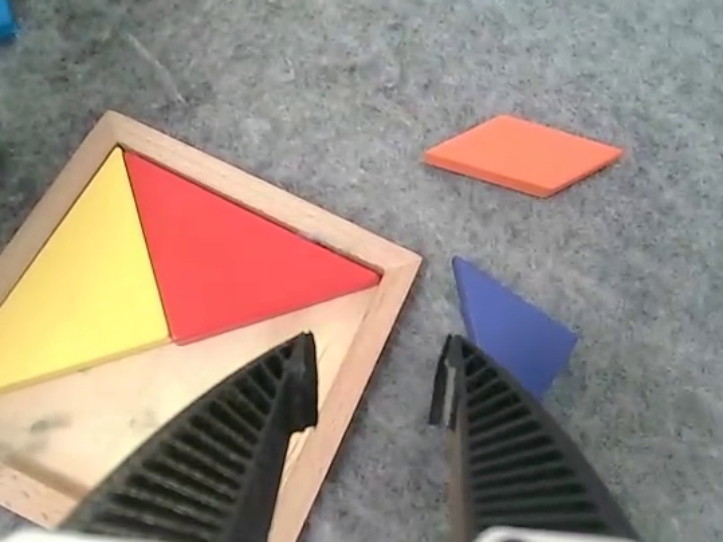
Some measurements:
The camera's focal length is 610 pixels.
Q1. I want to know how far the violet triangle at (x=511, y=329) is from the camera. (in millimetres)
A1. 204 millimetres

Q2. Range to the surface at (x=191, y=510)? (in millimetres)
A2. 84 millimetres

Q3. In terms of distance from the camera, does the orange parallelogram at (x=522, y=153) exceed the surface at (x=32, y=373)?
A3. yes

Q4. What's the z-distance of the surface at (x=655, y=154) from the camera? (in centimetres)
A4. 24 centimetres

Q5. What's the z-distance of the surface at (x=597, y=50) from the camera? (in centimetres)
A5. 25 centimetres

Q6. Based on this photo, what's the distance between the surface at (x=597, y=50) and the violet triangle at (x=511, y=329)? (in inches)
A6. 5 inches

